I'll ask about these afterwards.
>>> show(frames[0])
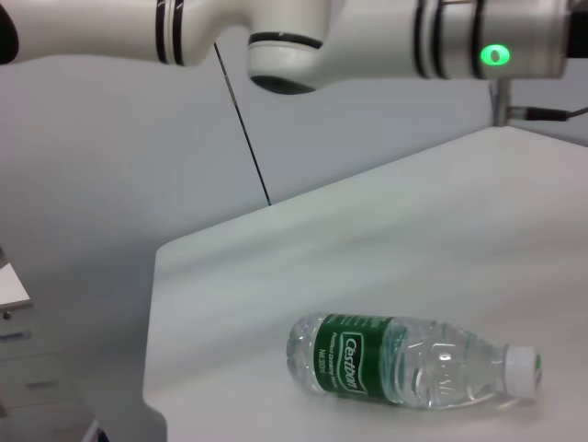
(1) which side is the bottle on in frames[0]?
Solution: right
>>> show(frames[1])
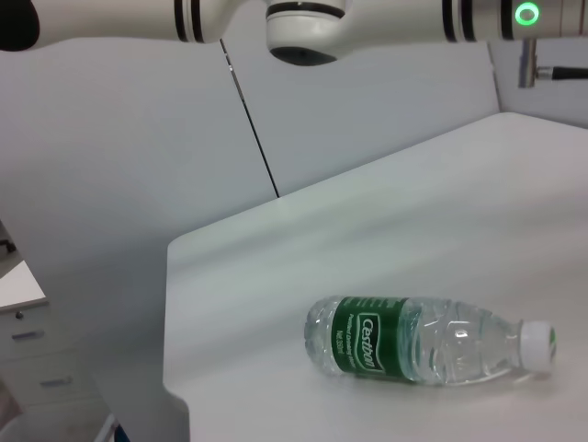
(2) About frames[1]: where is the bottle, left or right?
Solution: right
